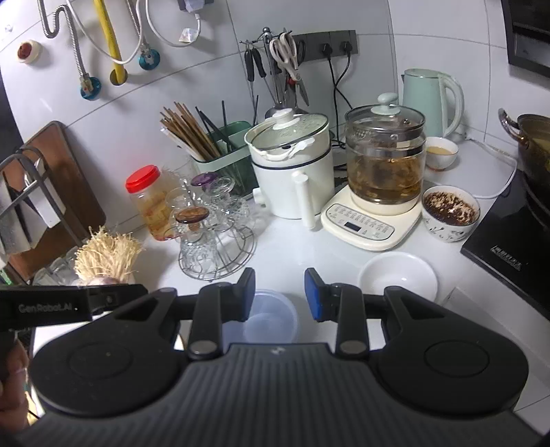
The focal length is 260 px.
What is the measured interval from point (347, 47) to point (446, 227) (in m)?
0.653

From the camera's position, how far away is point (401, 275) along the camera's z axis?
14.48 inches

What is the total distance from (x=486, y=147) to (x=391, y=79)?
45.3 cm

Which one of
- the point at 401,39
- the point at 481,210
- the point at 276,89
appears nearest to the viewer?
the point at 481,210

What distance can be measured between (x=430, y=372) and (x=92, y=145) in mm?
699

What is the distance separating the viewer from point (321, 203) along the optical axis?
1.737 ft

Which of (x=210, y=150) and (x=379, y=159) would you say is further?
(x=210, y=150)

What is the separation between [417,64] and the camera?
0.737m

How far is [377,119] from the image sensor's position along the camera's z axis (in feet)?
1.245

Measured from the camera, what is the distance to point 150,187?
537 mm

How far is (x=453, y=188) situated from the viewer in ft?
1.398

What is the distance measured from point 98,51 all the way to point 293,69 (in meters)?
0.478

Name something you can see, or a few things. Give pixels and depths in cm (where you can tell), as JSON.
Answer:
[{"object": "cooktop", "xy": [509, 261]}, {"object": "blue bowl", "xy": [272, 320], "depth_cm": 37.6}, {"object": "white pot", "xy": [292, 172], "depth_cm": 47.2}, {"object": "white bowl", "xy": [399, 279], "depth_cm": 36.9}]

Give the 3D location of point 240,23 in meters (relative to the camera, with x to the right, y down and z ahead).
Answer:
(-0.101, -0.495, 0.524)

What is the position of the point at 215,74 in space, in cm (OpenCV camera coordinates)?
(-16.4, -35.5, 56.8)

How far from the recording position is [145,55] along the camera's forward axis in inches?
17.38

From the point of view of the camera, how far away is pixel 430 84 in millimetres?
546

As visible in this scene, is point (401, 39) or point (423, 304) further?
point (401, 39)
